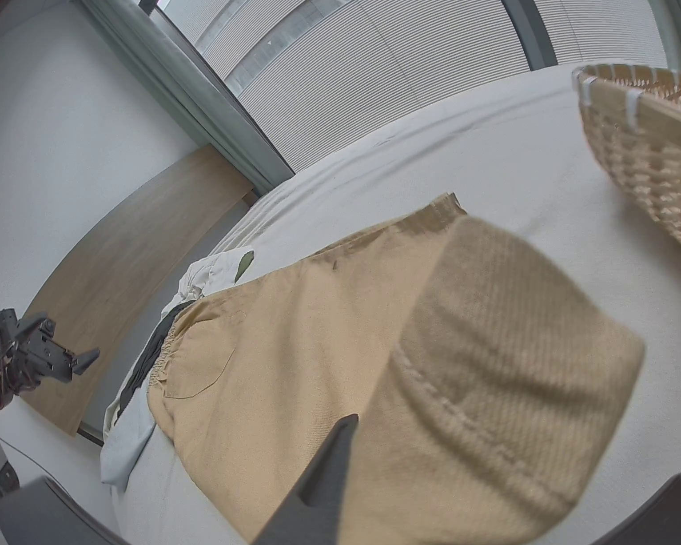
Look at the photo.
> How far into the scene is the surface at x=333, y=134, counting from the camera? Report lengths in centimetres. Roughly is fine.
Approximately 111 centimetres
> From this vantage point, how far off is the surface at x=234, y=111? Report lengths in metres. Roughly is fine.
Approximately 1.03 metres
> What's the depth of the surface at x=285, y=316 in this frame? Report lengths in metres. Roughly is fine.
Approximately 0.20 metres
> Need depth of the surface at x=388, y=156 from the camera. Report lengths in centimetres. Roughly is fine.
Approximately 44 centimetres
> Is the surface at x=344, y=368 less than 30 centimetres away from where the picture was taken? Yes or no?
Yes
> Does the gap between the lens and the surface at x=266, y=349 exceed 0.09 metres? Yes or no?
Yes
